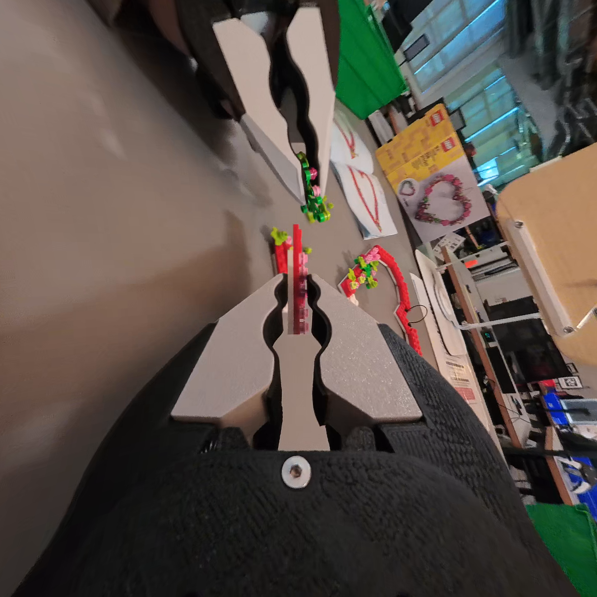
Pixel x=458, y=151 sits 19.4in from the camera.
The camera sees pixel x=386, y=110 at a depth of 85.9in.
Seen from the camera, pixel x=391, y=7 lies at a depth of 73.9in.
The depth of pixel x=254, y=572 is 1.5in.
